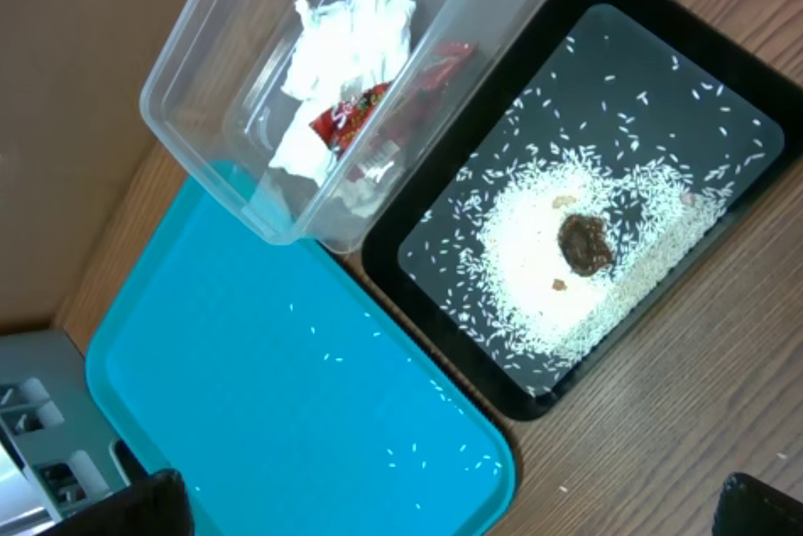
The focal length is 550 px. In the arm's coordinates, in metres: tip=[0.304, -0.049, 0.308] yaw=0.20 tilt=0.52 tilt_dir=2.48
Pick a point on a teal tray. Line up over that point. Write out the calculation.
Teal tray: pixel (269, 389)
Going straight down, the gripper lands at: (608, 334)
Offset right in the image ≈ -0.299 m
Offset up in the image ≈ -0.065 m
Image right, in the arm's axes = (cos(yaw), sin(yaw)) = (cos(0.20), sin(0.20)) = (0.980, 0.199)
Image up, in the arm's axes = (-sin(yaw), cos(yaw)) = (-0.199, 0.980)
Move = offset right × image right + offset up × image up = -0.299 × (0.980, 0.199) + (-0.065) × (-0.199, 0.980) = (-0.280, -0.123) m
New position = tip + move = (0.304, -0.049) + (-0.280, -0.123) = (0.024, -0.172) m
Length of the move = √((-0.280)² + (-0.123)²) = 0.306 m
Already lined up (within 0.02 m)? 0.306 ≥ 0.02, so no
